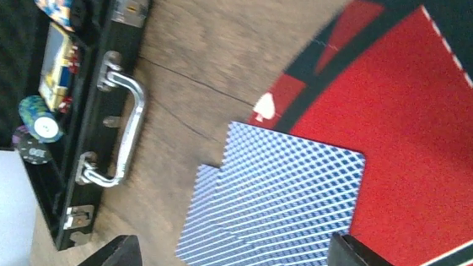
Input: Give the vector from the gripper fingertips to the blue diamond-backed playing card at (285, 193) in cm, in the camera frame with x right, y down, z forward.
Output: 2.7, -0.5, 7.2
